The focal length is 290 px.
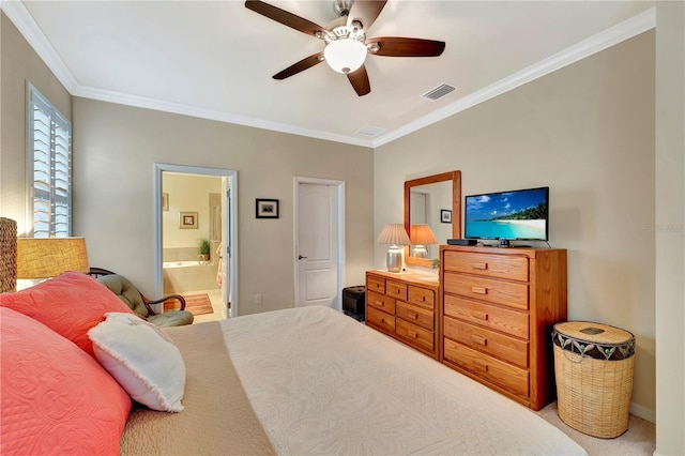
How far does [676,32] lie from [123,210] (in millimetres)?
4412

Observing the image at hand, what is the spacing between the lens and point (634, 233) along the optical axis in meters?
2.02

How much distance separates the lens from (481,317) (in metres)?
2.47

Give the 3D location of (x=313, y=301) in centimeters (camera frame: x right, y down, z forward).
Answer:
(-43, 107, 431)

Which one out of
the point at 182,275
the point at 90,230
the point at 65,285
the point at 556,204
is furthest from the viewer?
the point at 182,275

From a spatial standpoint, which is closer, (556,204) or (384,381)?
(384,381)

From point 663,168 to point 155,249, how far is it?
163 inches

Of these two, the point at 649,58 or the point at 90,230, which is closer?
the point at 649,58

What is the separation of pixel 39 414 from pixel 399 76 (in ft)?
9.66

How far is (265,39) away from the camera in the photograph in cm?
215

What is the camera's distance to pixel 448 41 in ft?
7.14

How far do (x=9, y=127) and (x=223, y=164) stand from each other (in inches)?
75.9

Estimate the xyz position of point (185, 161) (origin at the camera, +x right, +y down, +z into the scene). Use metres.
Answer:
(-1.80, -0.77, 3.39)

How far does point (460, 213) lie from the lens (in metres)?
3.22

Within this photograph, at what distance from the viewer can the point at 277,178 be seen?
3.94 meters

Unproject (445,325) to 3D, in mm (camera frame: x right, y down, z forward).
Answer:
(976, 925, 2785)

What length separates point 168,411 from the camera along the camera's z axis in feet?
3.26

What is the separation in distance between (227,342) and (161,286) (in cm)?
210

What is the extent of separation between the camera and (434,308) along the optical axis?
2941 millimetres

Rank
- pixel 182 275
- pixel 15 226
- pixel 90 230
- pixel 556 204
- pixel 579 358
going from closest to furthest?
pixel 15 226, pixel 579 358, pixel 556 204, pixel 90 230, pixel 182 275

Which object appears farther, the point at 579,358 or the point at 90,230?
the point at 90,230

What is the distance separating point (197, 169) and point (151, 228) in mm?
823

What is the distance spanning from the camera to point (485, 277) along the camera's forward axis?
95.9 inches
